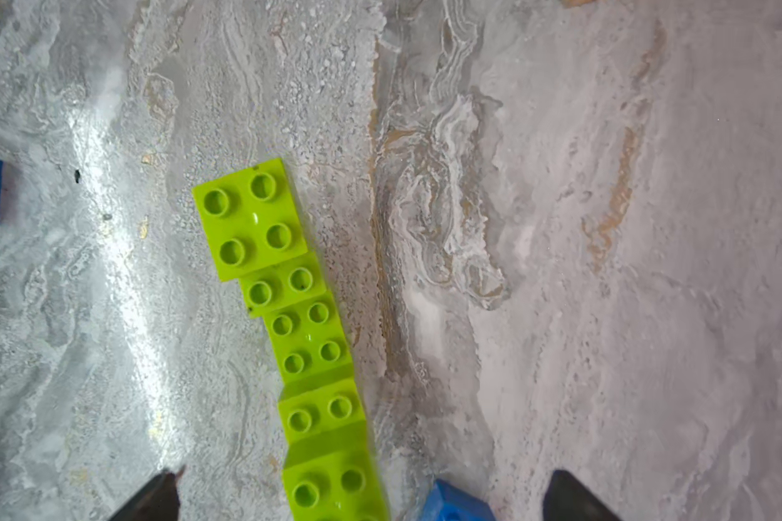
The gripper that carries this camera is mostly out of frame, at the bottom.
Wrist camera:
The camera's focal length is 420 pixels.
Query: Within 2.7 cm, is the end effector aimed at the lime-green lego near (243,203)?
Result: nope
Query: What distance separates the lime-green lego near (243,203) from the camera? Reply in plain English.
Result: That's 14.1 cm.
